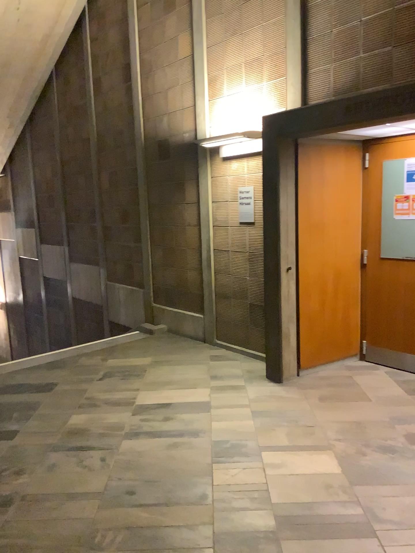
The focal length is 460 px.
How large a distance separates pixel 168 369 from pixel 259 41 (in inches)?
123

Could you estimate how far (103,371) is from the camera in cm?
439

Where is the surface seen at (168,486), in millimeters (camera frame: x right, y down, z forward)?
(-209, 1188, 2531)

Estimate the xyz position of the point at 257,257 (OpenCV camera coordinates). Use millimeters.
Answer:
(489, -129, 4441)

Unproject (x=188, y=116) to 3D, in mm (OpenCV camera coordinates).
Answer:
(-201, -1669, 4984)

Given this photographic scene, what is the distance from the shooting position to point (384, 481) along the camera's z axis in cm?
253

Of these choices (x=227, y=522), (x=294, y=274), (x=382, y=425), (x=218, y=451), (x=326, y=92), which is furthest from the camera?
(x=294, y=274)

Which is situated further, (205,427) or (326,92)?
(326,92)

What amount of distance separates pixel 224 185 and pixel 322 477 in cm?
296

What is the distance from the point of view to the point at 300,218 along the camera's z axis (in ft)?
13.1

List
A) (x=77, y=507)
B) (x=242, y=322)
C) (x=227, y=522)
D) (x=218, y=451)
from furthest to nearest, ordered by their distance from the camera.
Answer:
1. (x=242, y=322)
2. (x=218, y=451)
3. (x=77, y=507)
4. (x=227, y=522)

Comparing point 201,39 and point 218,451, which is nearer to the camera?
point 218,451

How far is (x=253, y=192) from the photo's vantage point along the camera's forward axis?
14.4ft

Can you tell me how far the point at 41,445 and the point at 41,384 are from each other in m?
1.13

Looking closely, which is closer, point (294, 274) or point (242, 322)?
point (294, 274)

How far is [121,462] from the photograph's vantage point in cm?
279

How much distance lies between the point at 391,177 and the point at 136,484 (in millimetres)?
3181

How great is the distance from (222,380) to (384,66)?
278 cm

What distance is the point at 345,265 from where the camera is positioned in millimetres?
4344

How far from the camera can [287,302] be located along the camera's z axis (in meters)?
3.98

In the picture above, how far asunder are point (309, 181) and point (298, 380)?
1.74 m

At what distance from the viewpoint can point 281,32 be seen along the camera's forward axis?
390 cm

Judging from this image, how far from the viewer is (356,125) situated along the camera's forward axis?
10.5 ft
